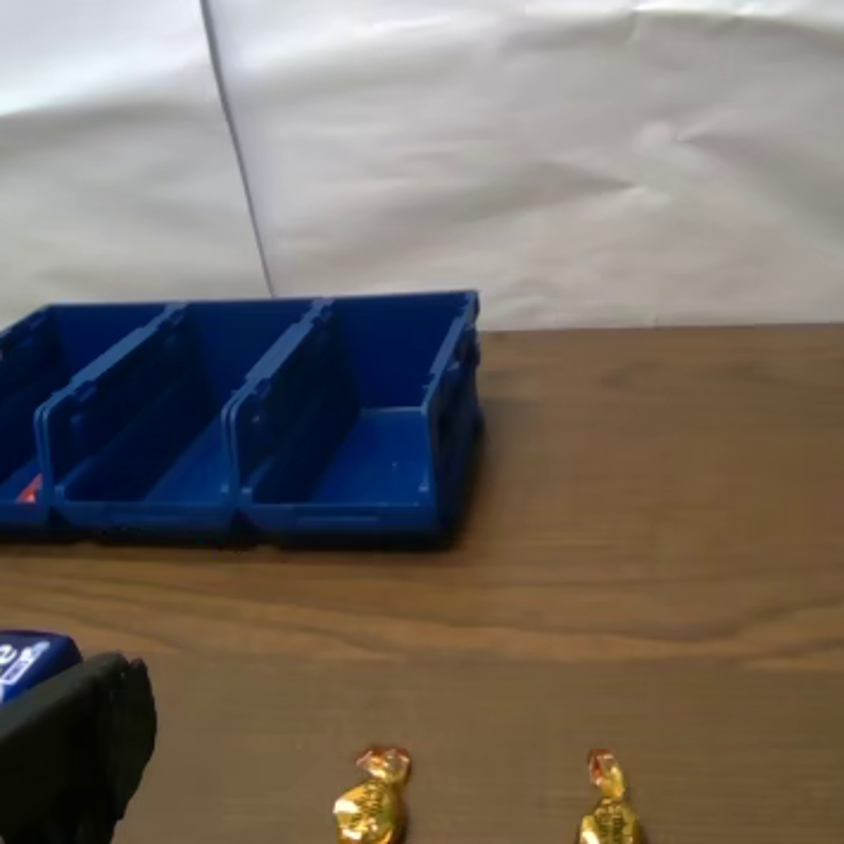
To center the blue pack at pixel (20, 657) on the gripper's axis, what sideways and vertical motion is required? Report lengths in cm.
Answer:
left: 20.8 centimeters, down: 16.0 centimeters
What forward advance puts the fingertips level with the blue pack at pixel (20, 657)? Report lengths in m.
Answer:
0.156 meters
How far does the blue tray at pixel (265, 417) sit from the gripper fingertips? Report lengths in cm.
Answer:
32.3 centimeters
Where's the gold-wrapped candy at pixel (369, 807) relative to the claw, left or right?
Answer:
left
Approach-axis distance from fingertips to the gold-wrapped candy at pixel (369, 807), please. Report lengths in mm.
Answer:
97 millimeters
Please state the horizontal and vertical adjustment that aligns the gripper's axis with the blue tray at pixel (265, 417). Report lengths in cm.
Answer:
left: 13.5 centimeters, down: 11.0 centimeters
